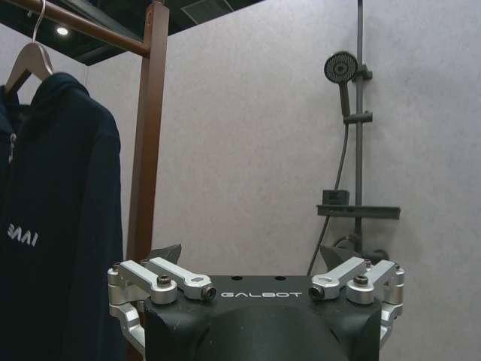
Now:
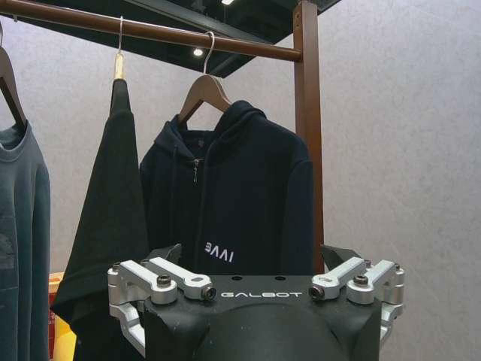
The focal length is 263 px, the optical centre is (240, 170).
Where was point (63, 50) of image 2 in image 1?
out of view
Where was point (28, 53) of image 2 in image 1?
out of view
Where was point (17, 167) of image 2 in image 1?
out of view
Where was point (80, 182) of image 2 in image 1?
out of view
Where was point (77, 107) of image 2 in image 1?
out of view
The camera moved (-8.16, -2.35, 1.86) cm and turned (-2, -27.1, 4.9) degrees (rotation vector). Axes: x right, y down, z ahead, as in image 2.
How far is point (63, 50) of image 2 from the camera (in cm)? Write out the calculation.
Match in image 1: out of view, so can't triangulate
Estimated depth ≈ 168.7 cm
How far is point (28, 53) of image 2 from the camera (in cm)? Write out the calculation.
Match in image 1: out of view, so can't triangulate
Estimated depth ≈ 159.1 cm
